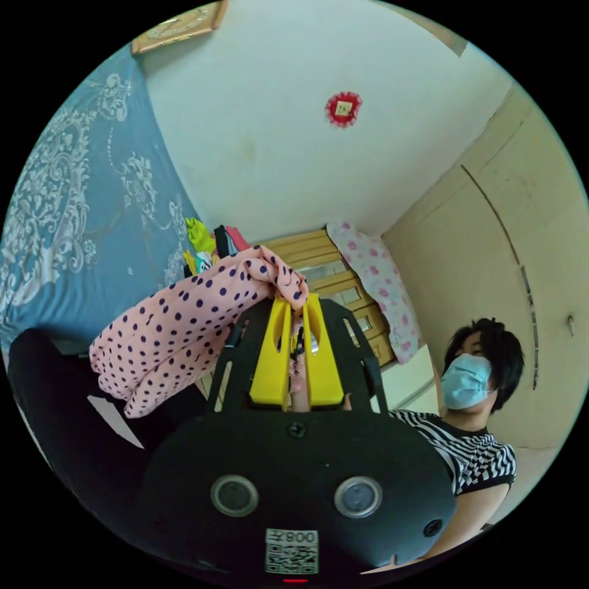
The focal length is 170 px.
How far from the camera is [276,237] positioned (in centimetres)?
192.2

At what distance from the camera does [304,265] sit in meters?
1.849

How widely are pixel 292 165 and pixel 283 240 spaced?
938mm

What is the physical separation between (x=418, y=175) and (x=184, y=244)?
2391 mm

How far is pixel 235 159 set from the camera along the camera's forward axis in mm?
836

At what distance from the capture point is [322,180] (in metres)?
1.272

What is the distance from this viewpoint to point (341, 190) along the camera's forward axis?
4.789 feet

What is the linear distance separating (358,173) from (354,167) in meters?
0.098

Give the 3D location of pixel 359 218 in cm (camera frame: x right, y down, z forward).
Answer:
(84.0, -109.4, 207.1)

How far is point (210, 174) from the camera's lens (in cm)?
86.6

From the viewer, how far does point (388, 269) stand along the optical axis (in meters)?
1.974

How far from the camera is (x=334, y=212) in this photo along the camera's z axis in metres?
1.802

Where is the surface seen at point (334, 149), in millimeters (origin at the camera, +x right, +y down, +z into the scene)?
(279, -1113, 969)

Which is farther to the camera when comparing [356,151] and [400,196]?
[400,196]

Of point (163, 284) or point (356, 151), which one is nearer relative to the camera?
point (163, 284)

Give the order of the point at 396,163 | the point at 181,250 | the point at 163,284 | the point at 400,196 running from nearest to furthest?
the point at 163,284 → the point at 181,250 → the point at 396,163 → the point at 400,196

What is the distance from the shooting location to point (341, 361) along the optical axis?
76mm

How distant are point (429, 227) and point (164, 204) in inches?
113.98

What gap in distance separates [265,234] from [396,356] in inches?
79.55

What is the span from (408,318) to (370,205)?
1460mm

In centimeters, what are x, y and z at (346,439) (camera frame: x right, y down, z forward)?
(1.6, 4.5, 4.3)

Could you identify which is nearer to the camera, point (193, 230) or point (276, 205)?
point (193, 230)

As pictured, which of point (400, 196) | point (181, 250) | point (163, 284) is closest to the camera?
point (163, 284)
